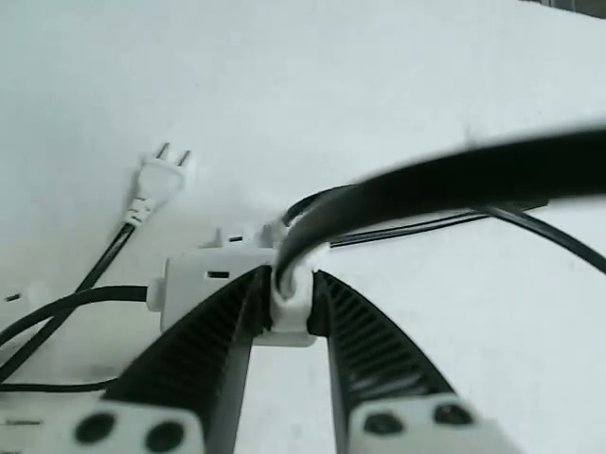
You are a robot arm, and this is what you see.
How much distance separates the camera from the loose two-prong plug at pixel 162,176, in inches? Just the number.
9.0

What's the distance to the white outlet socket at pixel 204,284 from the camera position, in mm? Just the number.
138

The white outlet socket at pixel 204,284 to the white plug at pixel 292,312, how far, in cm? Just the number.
3.3

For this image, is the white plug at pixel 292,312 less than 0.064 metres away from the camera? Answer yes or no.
No

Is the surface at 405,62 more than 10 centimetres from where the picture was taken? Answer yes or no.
Yes

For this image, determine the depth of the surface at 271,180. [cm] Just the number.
24.1

